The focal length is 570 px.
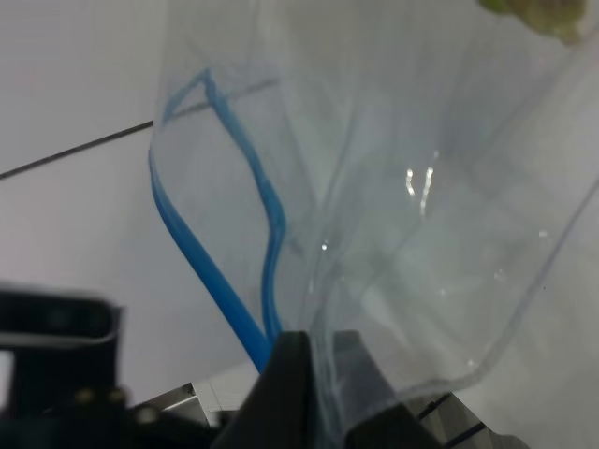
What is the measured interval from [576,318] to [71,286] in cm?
55.7

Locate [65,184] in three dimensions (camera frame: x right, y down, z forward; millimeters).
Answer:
(-256, -44, 623)

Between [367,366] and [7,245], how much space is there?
624 millimetres

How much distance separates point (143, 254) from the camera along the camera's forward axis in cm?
68.5

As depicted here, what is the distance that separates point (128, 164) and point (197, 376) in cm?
31.7

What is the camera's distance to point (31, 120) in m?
0.58

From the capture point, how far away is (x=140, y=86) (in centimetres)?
60.1

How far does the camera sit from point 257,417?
8.4 centimetres

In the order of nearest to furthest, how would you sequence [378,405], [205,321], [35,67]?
1. [378,405]
2. [35,67]
3. [205,321]

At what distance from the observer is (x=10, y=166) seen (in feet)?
1.95

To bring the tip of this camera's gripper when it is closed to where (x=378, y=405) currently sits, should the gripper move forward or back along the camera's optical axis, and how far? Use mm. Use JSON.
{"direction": "back", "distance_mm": 33}

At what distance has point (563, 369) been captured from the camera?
32.0 centimetres

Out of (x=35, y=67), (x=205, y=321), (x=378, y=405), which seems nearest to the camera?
(x=378, y=405)

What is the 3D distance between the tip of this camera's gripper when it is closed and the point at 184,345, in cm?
66.8

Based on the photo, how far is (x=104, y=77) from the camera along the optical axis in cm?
58.4

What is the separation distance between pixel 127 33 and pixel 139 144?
11.8 cm

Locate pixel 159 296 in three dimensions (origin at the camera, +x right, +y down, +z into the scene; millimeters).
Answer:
(-178, 90, 716)

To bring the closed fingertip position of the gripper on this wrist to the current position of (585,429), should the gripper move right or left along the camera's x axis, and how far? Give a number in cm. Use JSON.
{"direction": "right", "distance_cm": 15.5}

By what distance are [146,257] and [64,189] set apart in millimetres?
123

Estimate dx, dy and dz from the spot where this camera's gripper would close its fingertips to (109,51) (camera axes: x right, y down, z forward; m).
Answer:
(-0.193, -0.203, 0.454)

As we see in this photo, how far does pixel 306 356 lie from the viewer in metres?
0.10

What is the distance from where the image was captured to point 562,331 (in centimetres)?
30.9

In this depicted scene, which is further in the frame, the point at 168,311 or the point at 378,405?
the point at 168,311

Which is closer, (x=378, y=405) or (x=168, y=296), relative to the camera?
(x=378, y=405)

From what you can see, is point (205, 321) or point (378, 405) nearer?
point (378, 405)

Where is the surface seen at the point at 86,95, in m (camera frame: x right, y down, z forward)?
(-0.220, -0.133, 0.588)

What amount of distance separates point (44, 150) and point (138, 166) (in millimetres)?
95
